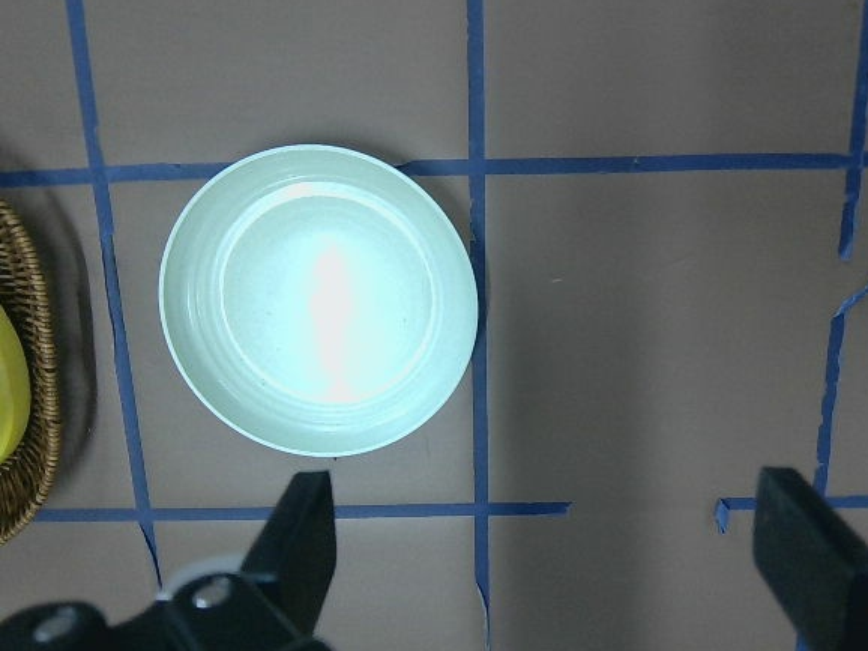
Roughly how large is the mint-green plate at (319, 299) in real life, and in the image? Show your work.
Physical span ~ 20.0 cm
Edges: (203, 186), (432, 415)
Apparent span = sqrt((432 - 203)**2 + (415 - 186)**2) = 324 px
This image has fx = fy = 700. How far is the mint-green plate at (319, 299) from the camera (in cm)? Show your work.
Distance = focal length * physical span / apparent span = 700 * 20.0 / 324 = 43.2 cm
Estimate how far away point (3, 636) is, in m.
0.09
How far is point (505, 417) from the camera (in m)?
0.48
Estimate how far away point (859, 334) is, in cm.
47.0
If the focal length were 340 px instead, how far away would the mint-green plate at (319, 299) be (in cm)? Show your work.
Distance = focal length * physical span / apparent span = 340 * 20.0 / 324 = 21.0 cm
